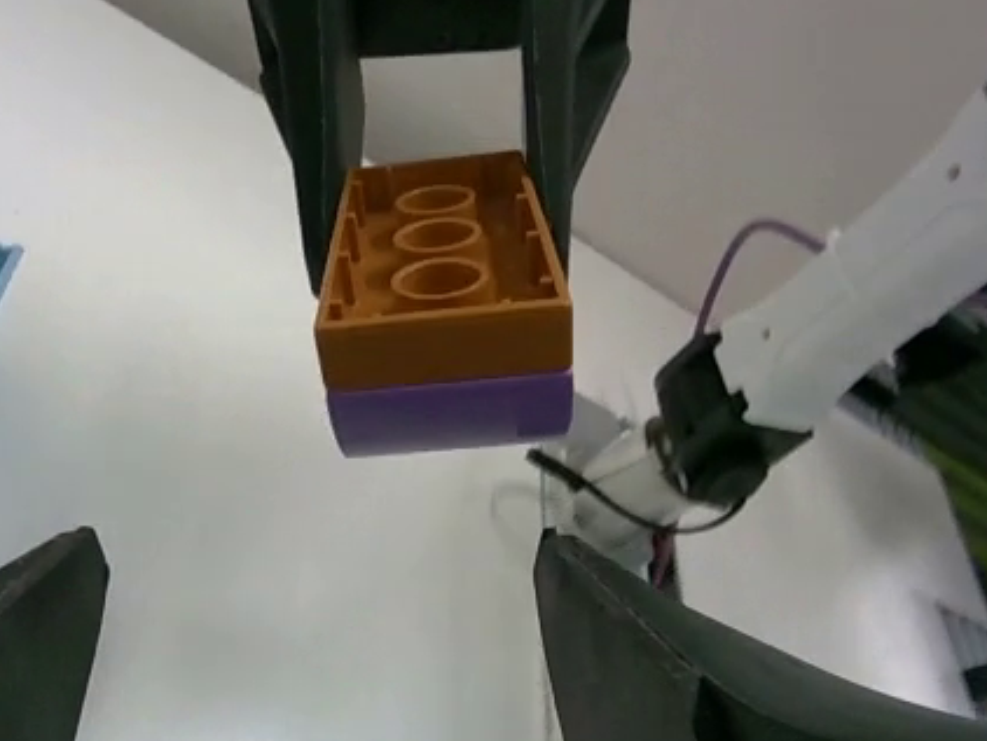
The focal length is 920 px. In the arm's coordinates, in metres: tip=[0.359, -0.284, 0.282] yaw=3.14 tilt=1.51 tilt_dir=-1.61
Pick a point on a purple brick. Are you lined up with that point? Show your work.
Purple brick: at (447, 412)
Where the gripper would land if it went straight down: (315, 554)
Gap right in the image ≈ -0.002 m
Gap up in the image ≈ -0.001 m
Image right, in the arm's axes = (cos(yaw), sin(yaw)) = (cos(3.14), sin(3.14)) = (-1.000, 0.002)
Image up, in the arm's axes = (-sin(yaw), cos(yaw)) = (-0.002, -1.000)
Move = gap right × image right + gap up × image up = -0.002 × (-1.000, 0.002) + (-0.001) × (-0.002, -1.000) = (0.002, 0.001) m
Target = tip + move = (0.359, -0.284) + (0.002, 0.001) = (0.361, -0.283) m
Length of the move = √(0.002² + 0.001²) = 0.002 m
Lined up (within 0.02 m)? 0.002 < 0.02, so yes
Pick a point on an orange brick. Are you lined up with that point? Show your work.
Orange brick: at (438, 274)
Where the gripper would land if it went straight down: (315, 554)
Gap right in the image ≈ -0.002 m
Gap up in the image ≈ 0.023 m
Image right, in the arm's axes = (cos(yaw), sin(yaw)) = (cos(3.14), sin(3.14)) = (-1.000, 0.002)
Image up, in the arm's axes = (-sin(yaw), cos(yaw)) = (-0.002, -1.000)
Move = gap right × image right + gap up × image up = -0.002 × (-1.000, 0.002) + 0.023 × (-0.002, -1.000) = (0.002, -0.023) m
Target = tip + move = (0.359, -0.284) + (0.002, -0.023) = (0.361, -0.307) m
Length of the move = √(0.002² + (-0.023)²) = 0.023 m
Lined up (within 0.02 m)? 0.023 ≥ 0.02, so no
